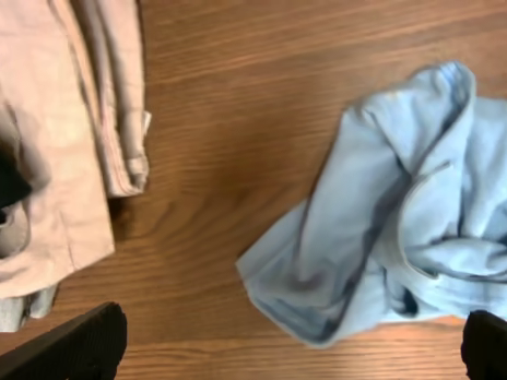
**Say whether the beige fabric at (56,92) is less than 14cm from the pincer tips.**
no

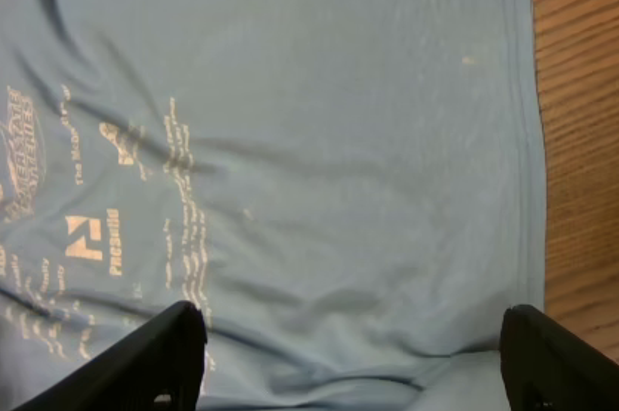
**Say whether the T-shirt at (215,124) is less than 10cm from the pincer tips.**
no

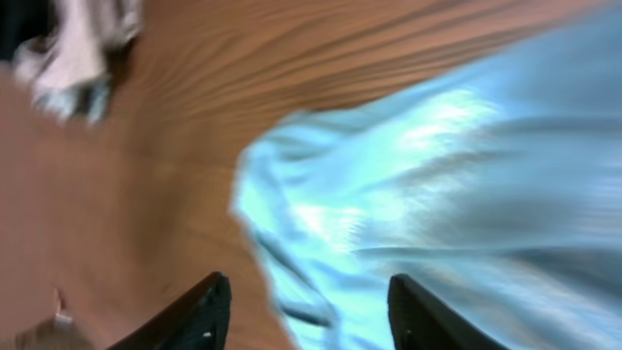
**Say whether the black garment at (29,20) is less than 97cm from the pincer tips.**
yes

